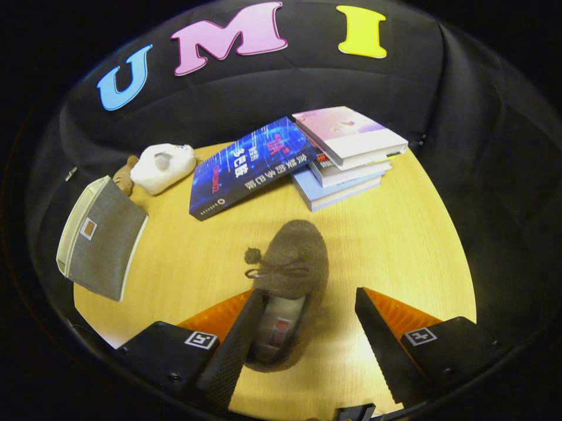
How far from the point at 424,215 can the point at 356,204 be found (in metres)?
0.139

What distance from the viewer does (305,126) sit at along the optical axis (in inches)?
15.24

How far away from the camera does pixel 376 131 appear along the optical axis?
33.5 cm

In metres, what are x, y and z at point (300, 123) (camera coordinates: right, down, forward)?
(0.039, -0.238, 0.410)

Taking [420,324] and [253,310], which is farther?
[253,310]

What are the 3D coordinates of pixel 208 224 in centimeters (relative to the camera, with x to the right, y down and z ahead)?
(-15.3, 3.1, 38.0)

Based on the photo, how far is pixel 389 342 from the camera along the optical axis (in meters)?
0.060

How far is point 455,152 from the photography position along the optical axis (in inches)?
18.89

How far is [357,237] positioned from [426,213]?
0.155 meters

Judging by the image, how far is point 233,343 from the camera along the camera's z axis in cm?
7.2

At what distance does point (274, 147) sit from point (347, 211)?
0.195 m

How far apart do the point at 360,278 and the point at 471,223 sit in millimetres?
676

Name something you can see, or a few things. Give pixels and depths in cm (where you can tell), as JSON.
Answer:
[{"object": "blue book", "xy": [249, 166], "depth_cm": 34.9}, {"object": "white plush toy", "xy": [163, 166], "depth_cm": 41.4}, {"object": "grey fabric storage box", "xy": [103, 240]}, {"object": "brown knitted shoe", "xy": [296, 257]}, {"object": "wooden table", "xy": [398, 234], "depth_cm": 27.7}]

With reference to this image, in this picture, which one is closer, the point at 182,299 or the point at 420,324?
the point at 420,324

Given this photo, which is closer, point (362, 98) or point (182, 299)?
point (182, 299)

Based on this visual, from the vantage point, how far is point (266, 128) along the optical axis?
0.425 metres

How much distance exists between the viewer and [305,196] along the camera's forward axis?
342 millimetres

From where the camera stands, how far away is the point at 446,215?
0.894 feet
